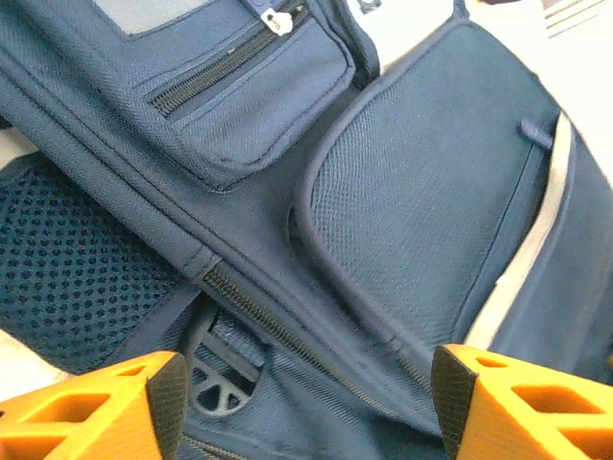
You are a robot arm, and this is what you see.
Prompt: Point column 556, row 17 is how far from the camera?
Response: Around 732 millimeters

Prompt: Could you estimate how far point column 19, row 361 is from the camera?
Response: Around 140 millimeters

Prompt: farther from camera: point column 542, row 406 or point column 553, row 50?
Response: Point column 553, row 50

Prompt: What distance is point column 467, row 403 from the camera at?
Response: Around 75 millimeters

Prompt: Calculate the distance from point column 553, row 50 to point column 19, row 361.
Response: Around 937 millimeters

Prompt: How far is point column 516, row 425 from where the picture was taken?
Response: Around 58 millimeters

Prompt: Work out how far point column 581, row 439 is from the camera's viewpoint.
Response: Around 58 millimeters

